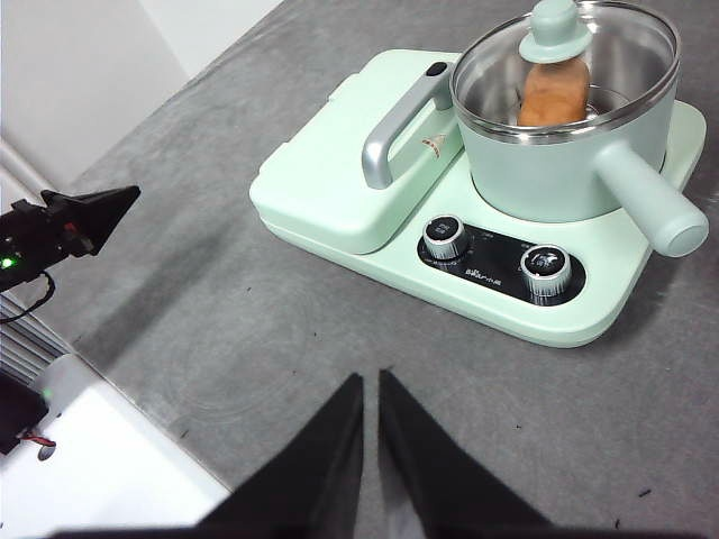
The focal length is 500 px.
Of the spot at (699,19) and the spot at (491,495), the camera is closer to the spot at (491,495).
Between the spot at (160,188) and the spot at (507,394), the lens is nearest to the spot at (507,394).
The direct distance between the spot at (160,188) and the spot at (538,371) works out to 57.9 centimetres.
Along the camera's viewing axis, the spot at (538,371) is 38.4 centimetres out.
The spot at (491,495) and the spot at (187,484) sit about 41.3 centimetres from each other.
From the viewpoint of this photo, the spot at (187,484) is 42.0 centimetres away.
